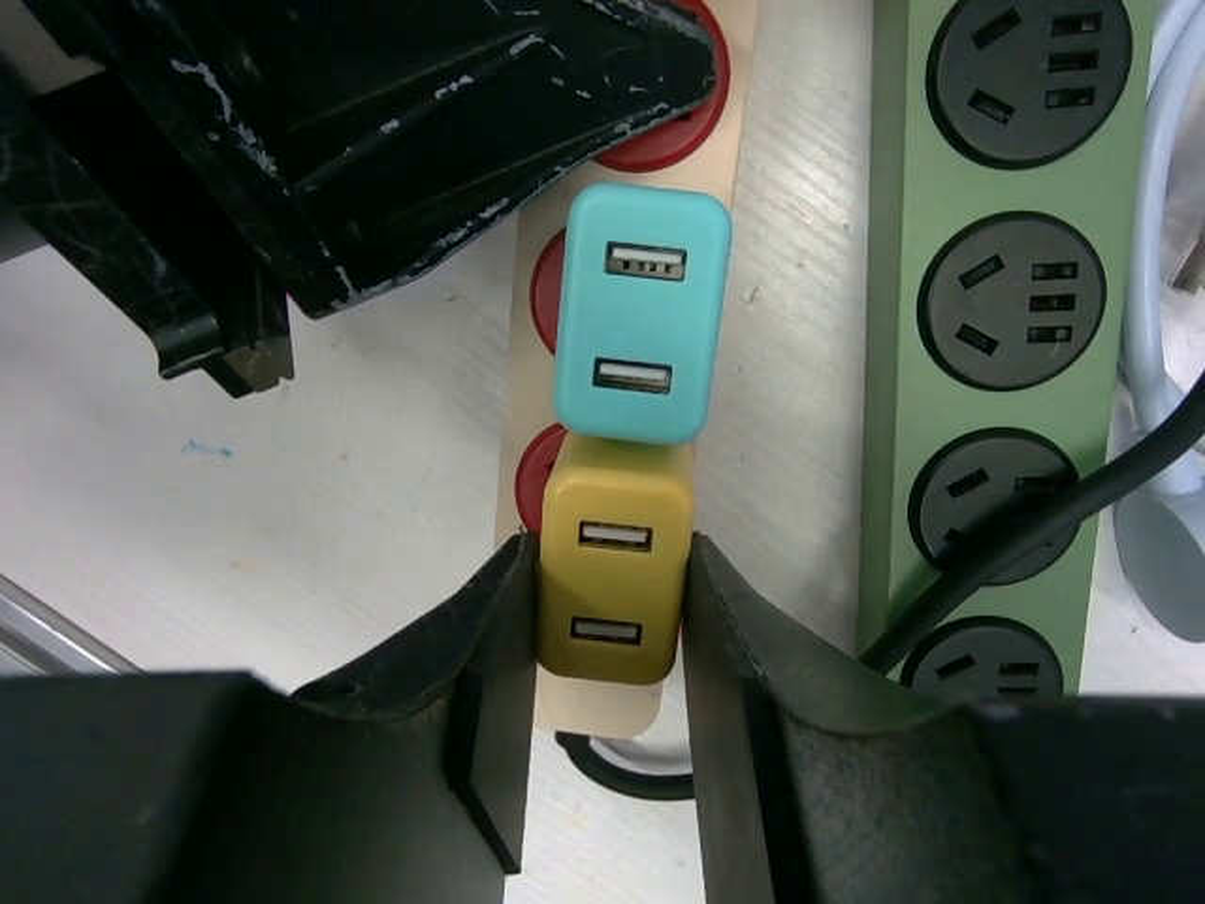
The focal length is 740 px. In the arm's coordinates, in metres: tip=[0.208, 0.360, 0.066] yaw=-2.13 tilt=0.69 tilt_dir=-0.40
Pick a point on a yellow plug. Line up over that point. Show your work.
Yellow plug: at (616, 498)
Spot straight below the gripper: (610, 552)
Gap right in the picture ≈ 0.004 m
Gap up in the picture ≈ 0.017 m
Picture right, in the arm's axes = (cos(yaw), sin(yaw)) = (cos(-2.13), sin(-2.13)) = (-0.531, -0.848)
Picture up, in the arm's axes = (-sin(yaw), cos(yaw)) = (0.848, -0.531)
Move = gap right · picture right + gap up · picture up = 0.004 · (-0.531, -0.848) + 0.017 · (0.848, -0.531) = (0.012, -0.012) m
Goal = tip + move = (0.208, 0.360) + (0.012, -0.012) = (0.220, 0.348) m
Distance to move = √(0.012² + (-0.012)²) = 0.017 m
Lined up before the move (within 0.02 m)? 0.017 < 0.02, so yes
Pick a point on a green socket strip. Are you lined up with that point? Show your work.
Green socket strip: at (1010, 104)
Spot straight below the gripper: (610, 552)
Gap right in the picture ≈ 0.075 m
Gap up in the picture ≈ 0.087 m
Picture right, in the arm's axes = (cos(yaw), sin(yaw)) = (cos(-2.13), sin(-2.13)) = (-0.531, -0.848)
Picture up, in the arm's axes = (-sin(yaw), cos(yaw)) = (0.848, -0.531)
Move = gap right · picture right + gap up · picture up = 0.075 · (-0.531, -0.848) + 0.087 · (0.848, -0.531) = (0.034, -0.110) m
Goal = tip + move = (0.208, 0.360) + (0.034, -0.110) = (0.242, 0.250) m
Distance to move = √(0.034² + (-0.110)²) = 0.115 m
Lined up (within 0.02 m)? 0.115 ≥ 0.02, so no
